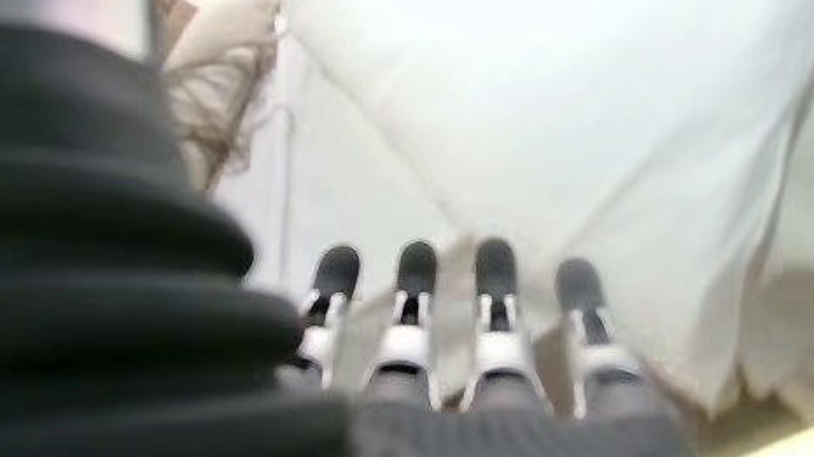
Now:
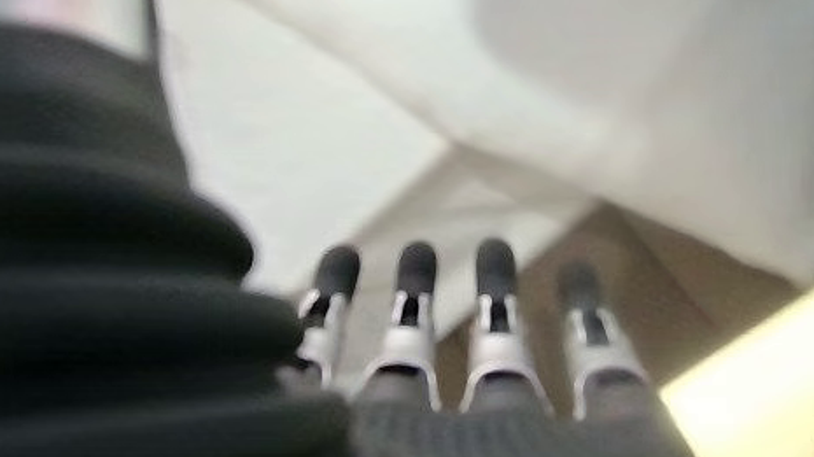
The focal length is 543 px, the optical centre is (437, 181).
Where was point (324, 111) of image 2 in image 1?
[383, 190]
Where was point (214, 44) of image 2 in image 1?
[323, 123]
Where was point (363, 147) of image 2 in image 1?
[402, 224]
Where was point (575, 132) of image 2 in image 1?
[550, 244]
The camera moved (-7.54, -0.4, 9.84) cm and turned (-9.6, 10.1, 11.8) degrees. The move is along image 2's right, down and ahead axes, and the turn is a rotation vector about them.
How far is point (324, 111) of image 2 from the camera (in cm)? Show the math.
Match in image 1: (383, 190)
Lens distortion: small
Without the rotation = (383, 190) rotated by (9.6, -10.1, -11.8) degrees = (277, 119)
Shift in x = 277 - 324 = -47 px
Pixels from centre = 277 - 437 = -160 px
Depth = (focal length * move right - pixels from centre * move ahead) / shift = (543 * (-7.54) - (-160) * 9.84) / (-47) = (-4094.22 - (-1574.4)) / (-47) = -2519.82 / (-47) = 53.6 cm
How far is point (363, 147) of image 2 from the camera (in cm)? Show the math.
Match in image 1: (402, 224)
Lens distortion: small
Without the rotation = (402, 224) rotated by (9.6, -10.1, -11.8) degrees = (305, 150)
Shift in x = 305 - 363 = -58 px
Pixels from centre = 305 - 437 = -132 px
Depth = (focal length * move right - pixels from centre * move ahead) / shift = (543 * (-7.54) - (-132) * 9.84) / (-58) = (-4094.22 - (-1298.88)) / (-58) = -2795.34 / (-58) = 48.2 cm
